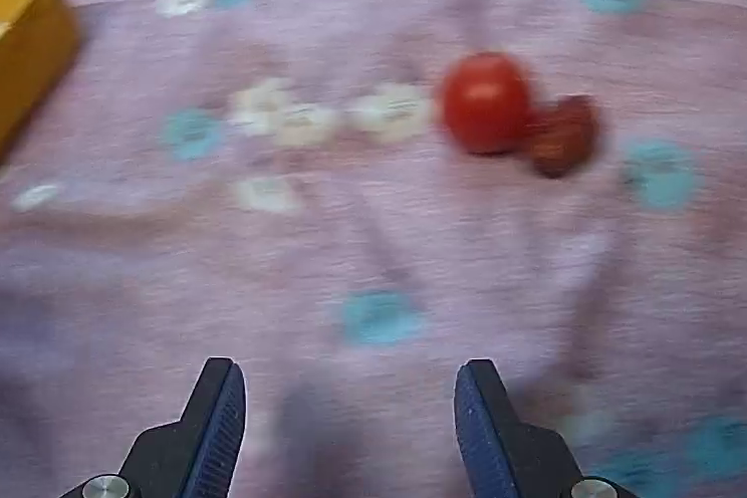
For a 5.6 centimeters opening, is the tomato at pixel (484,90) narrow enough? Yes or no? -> Yes.
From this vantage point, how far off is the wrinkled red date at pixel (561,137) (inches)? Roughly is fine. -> About 6 inches.
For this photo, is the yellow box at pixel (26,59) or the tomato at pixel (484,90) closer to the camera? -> It's the tomato.
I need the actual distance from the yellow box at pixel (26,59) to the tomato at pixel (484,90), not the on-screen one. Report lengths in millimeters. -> roughly 206 millimeters
